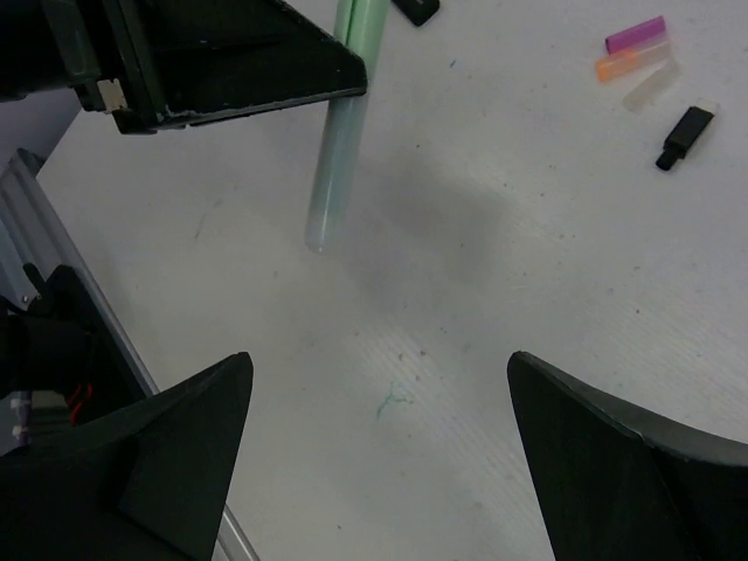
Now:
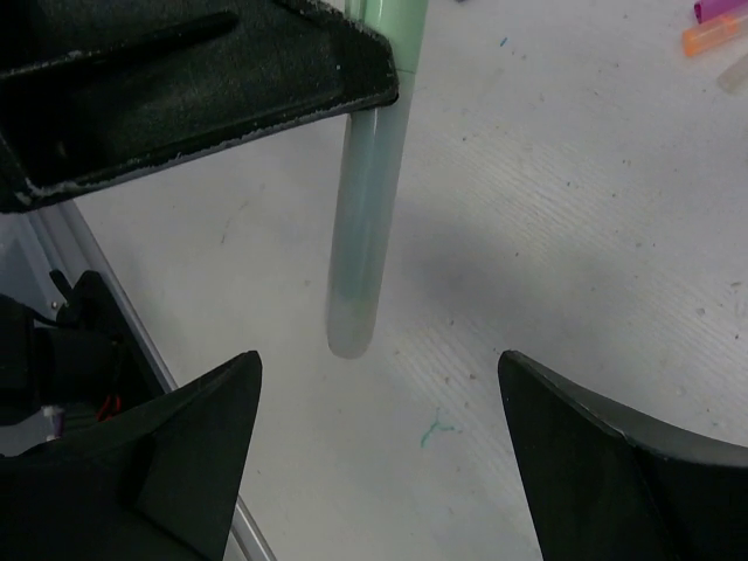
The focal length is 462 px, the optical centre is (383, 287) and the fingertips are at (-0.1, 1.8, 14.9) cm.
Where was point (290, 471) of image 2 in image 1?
[259, 448]
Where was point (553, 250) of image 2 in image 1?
[492, 242]
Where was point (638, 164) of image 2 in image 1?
[562, 169]
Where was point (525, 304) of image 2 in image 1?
[469, 289]
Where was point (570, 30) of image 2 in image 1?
[508, 56]
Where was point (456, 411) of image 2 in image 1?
[408, 384]
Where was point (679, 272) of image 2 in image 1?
[594, 259]
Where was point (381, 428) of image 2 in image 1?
[342, 402]
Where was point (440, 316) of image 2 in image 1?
[394, 301]
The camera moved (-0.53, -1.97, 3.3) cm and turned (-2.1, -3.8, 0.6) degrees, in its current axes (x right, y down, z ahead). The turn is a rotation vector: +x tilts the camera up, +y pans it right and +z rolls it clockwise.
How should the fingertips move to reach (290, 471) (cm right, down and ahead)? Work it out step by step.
In image 1: (259, 448)
Lens distortion: small
Corrected for the turn = (259, 448) rotated by (2.1, 3.8, -0.6) degrees = (294, 428)
Shift in y = 428 - 471 = -43 px
Pixels from centre = 428 - 287 = 141 px
Depth = (focal length · move down - pixels from centre · move ahead) / shift = (462 · (-1.97) - 141 · 3.3) / (-43) = (-910.14 - 465.3) / (-43) = -1375.44 / (-43) = 32.0 cm
Right of the camera = (x - centre x) · depth / focal length = (290 - 383) · 32.0 / 462 = -6.4 cm
Down from the camera = (y - centre y) · depth / focal length = (471 - 287) · 32.0 / 462 = 12.7 cm
From the fingertips = (right, down, depth) - fingertips = (-6.4, 12.7, 32.0) - (-0.1, 1.8, 14.9) = (-6.3, 10.9, 17.1) cm
Between the fingers? no
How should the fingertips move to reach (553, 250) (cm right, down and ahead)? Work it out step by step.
In image 1: (492, 242)
Lens distortion: small
Corrected for the turn = (492, 242) rotated by (2.1, 3.8, -0.6) degrees = (525, 223)
Shift in x = 525 - 553 = -28 px
Pixels from centre = 525 - 383 = 142 px
Depth = (focal length · move right - pixels from centre · move ahead) / shift = (462 · (-0.53) - 142 · 3.3) / (-28) = (-244.86 - 468.6) / (-28) = -713.46 / (-28) = 25.5 cm
Right of the camera = (x - centre x) · depth / focal length = (553 - 383) · 25.5 / 462 = 9.4 cm
Down from the camera = (y - centre y) · depth / focal length = (250 - 287) · 25.5 / 462 = -2.0 cm
From the fingertips = (right, down, depth) - fingertips = (9.4, -2.0, 25.5) - (-0.1, 1.8, 14.9) = (9.5, -3.8, 10.6) cm
Between the fingers? no
